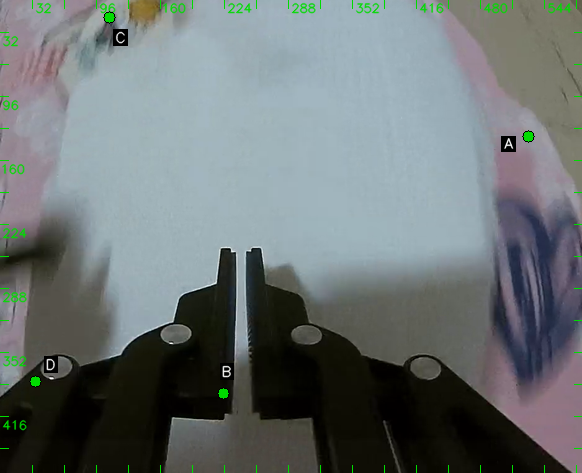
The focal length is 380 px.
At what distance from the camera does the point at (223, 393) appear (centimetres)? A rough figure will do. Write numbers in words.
Seven centimetres.
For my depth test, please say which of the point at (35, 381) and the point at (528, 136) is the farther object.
The point at (528, 136).
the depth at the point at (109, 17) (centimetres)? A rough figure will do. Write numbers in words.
Thirty-two centimetres.
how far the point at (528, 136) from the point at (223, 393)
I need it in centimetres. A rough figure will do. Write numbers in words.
Twenty-four centimetres.
